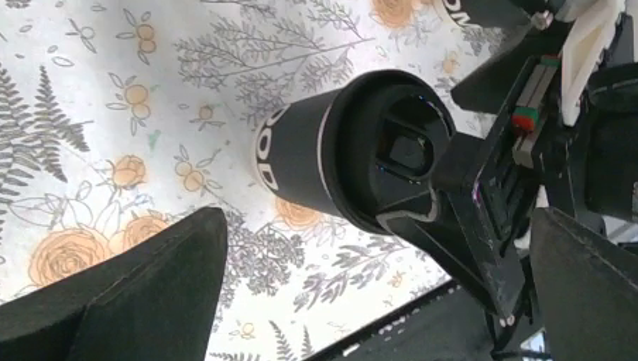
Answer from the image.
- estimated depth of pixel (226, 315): 395 mm
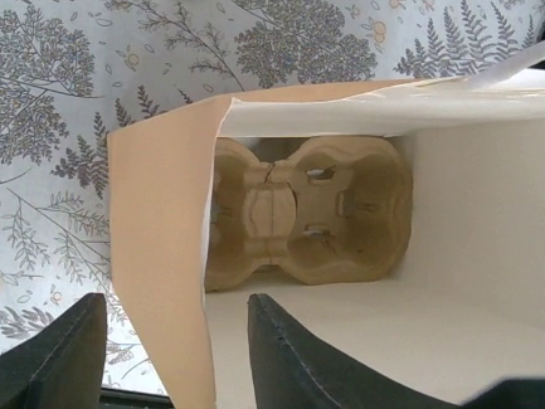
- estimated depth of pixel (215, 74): 408 mm
